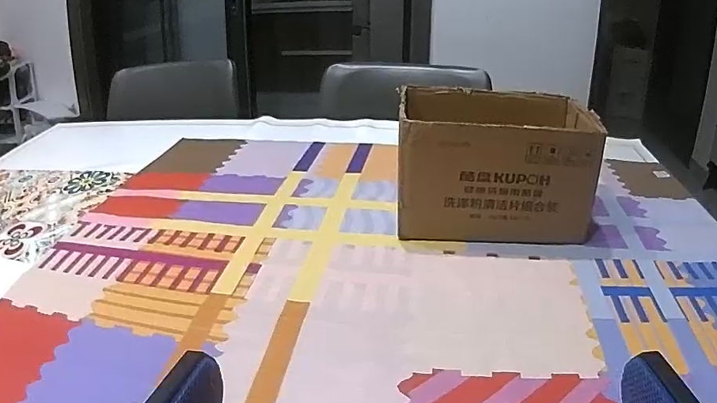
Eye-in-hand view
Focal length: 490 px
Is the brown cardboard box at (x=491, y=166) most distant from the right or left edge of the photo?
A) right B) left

B) left

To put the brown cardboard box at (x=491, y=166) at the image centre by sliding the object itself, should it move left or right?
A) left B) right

A) left

